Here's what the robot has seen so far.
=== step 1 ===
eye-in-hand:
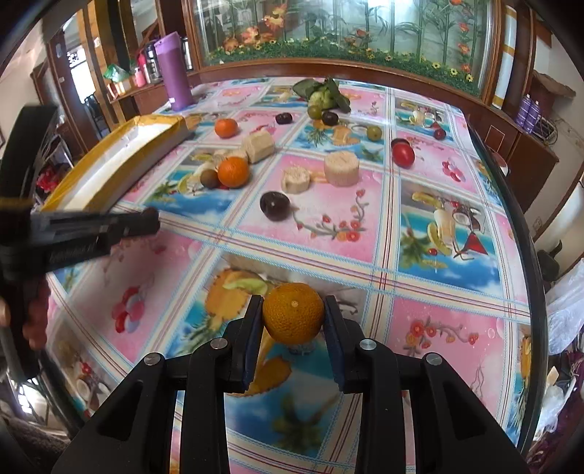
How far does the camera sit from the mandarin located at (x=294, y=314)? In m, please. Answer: 0.101 meters or so.
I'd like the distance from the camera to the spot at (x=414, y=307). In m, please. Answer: The spot at (x=414, y=307) sits about 0.146 meters away.
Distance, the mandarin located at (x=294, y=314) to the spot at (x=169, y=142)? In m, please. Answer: My estimate is 0.330 meters.
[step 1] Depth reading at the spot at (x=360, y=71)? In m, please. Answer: Approximately 0.869 meters.
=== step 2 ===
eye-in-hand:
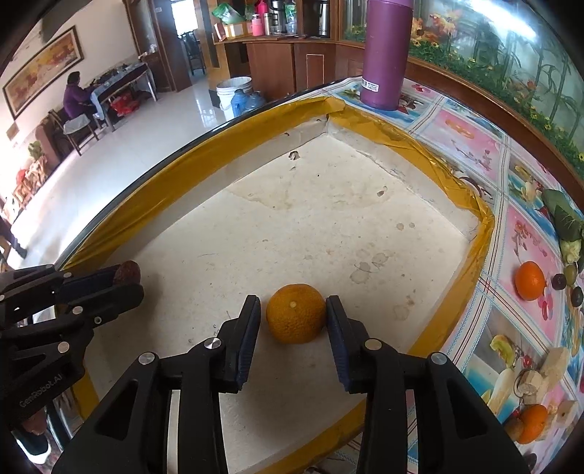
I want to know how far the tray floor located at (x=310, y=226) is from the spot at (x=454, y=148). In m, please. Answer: The distance is about 0.240 meters.
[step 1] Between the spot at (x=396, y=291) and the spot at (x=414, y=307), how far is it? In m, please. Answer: Somewhere around 0.020 meters.
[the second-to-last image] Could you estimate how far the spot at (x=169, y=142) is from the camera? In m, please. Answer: Approximately 0.290 meters.
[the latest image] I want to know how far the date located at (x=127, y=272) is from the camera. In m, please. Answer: 0.117 meters, roughly.
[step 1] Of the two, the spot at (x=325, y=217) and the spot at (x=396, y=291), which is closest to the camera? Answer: The spot at (x=396, y=291) is the nearer one.
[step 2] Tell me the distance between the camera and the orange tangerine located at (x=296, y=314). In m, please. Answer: Looks like 0.102 meters.
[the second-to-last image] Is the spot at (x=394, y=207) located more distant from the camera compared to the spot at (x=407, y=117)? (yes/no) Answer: No
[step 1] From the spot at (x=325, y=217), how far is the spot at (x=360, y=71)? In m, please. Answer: I get 1.147 meters.
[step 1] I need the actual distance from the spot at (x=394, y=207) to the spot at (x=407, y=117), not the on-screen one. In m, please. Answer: approx 0.281 meters
